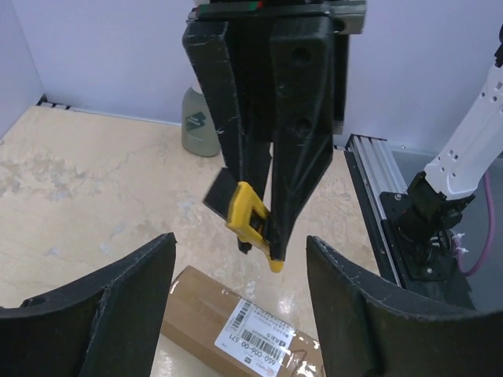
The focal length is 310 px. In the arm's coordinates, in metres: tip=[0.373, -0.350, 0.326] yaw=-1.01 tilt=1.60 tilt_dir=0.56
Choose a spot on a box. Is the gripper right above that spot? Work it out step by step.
Box: at (234, 337)
Spot straight below the gripper: (239, 241)
Offset right in the picture: about 0.022 m
Offset up in the picture: about 0.033 m, ignoring height (the point only appears below the landing spot because of the viewpoint)
Picture right, in the arm's axes = (cos(yaw), sin(yaw)) = (cos(-1.01), sin(-1.01)) = (0.532, -0.847)
Picture up, in the arm's axes = (-sin(yaw), cos(yaw)) = (0.847, 0.532)
Move = offset right * picture right + offset up * picture up = 0.022 * (0.532, -0.847) + 0.033 * (0.847, 0.532) = (0.040, -0.001) m
Goal = tip + move = (0.373, -0.350) + (0.040, -0.001) = (0.413, -0.351) m
Length of the move = sqrt(0.040^2 + (-0.001)^2) = 0.040 m
Lined up (within 0.02 m)? 0.040 >= 0.02, so no
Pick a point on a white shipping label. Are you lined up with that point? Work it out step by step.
White shipping label: at (254, 337)
Spot straight below the gripper: (239, 241)
Offset right in the picture: about 0.044 m
Offset up in the picture: about 0.035 m, ignoring height (the point only appears below the landing spot because of the viewpoint)
Picture right, in the arm's axes = (cos(yaw), sin(yaw)) = (cos(-1.01), sin(-1.01)) = (0.532, -0.847)
Picture up, in the arm's axes = (-sin(yaw), cos(yaw)) = (0.847, 0.532)
Move = offset right * picture right + offset up * picture up = 0.044 * (0.532, -0.847) + 0.035 * (0.847, 0.532) = (0.053, -0.019) m
Goal = tip + move = (0.373, -0.350) + (0.053, -0.019) = (0.426, -0.369) m
Length of the move = sqrt(0.053^2 + (-0.019)^2) = 0.056 m
Lined up (within 0.02 m)? 0.056 >= 0.02, so no
